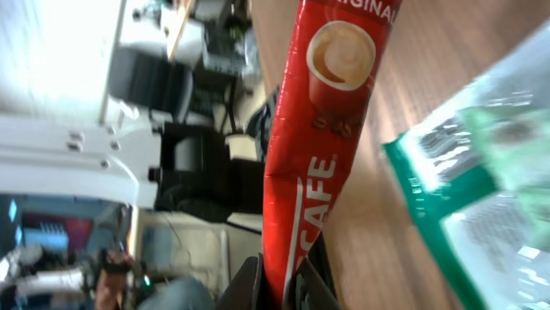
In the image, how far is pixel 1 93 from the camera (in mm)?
2694

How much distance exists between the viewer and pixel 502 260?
177mm

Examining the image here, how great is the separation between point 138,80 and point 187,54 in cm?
43.3

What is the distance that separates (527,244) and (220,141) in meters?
0.250

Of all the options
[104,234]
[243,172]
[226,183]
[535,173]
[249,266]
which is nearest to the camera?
[249,266]

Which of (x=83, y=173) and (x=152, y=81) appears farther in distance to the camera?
(x=152, y=81)

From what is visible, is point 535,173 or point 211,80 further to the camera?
point 211,80

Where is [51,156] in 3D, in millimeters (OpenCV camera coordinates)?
(-176, 1, 251)

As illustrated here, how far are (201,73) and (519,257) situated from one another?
2674mm

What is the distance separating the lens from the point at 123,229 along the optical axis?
1.657 m

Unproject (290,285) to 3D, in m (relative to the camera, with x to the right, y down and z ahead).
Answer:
(0.004, 0.034, 0.082)

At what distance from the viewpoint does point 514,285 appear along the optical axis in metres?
0.171

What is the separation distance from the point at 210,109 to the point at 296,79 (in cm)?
288.5

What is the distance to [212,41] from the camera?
2.291 metres

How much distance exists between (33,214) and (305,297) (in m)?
2.240

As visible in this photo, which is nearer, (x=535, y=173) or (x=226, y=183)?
(x=535, y=173)

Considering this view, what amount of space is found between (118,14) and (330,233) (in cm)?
260.2

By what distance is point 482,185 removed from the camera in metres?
0.192

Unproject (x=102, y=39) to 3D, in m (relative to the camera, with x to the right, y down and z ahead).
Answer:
(-1.340, -0.897, 2.477)

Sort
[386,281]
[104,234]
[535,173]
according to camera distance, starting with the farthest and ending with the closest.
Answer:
[104,234] → [386,281] → [535,173]

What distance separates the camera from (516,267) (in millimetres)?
171

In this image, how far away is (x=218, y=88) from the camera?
109.51 inches

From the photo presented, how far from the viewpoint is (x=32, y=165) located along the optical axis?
247 millimetres
